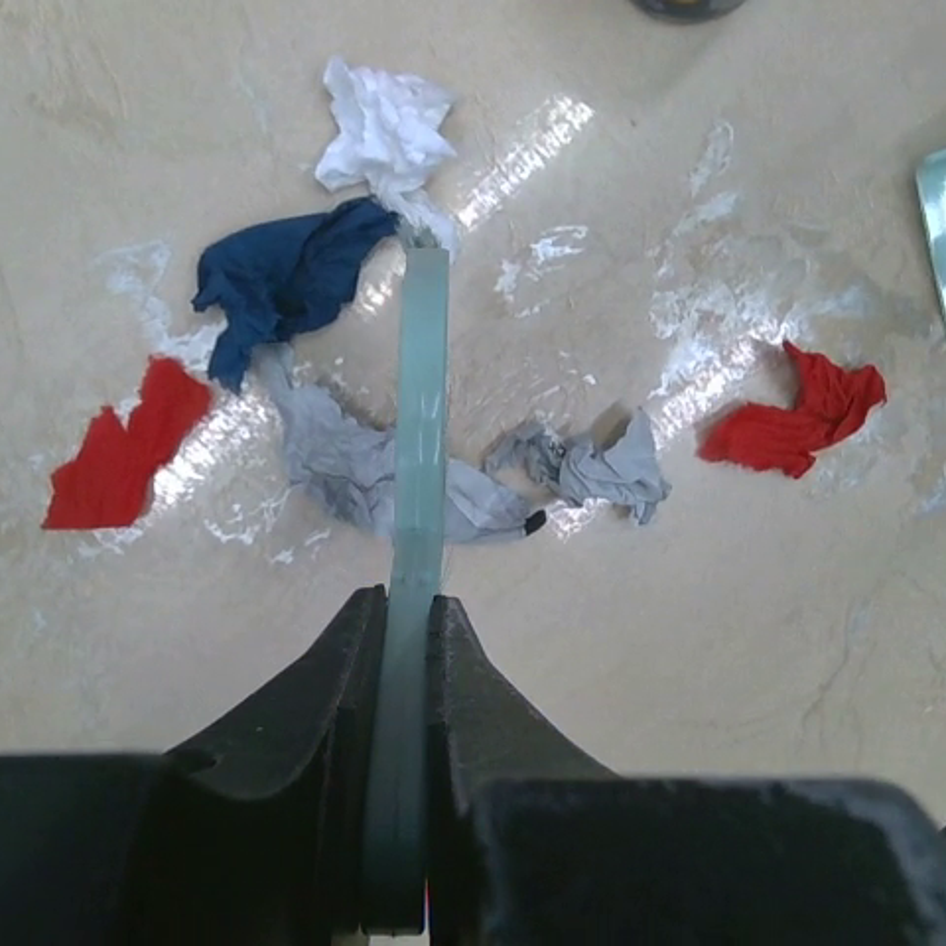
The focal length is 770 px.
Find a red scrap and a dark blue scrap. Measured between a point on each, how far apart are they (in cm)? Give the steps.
Red scrap: pixel (103, 483), depth ~ 32.0 cm
Dark blue scrap: pixel (282, 276), depth ~ 29.6 cm
Gap across the image ~ 11.4 cm
Depth gap = 32.0 - 29.6 = 2.4 cm
Straight-line distance = sqrt(gap across the image**2 + depth gap**2) = sqrt(11.4**2 + 2.4**2) = 11.6 cm
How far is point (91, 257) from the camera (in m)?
0.31
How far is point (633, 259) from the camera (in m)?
0.33
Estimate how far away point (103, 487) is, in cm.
32.1
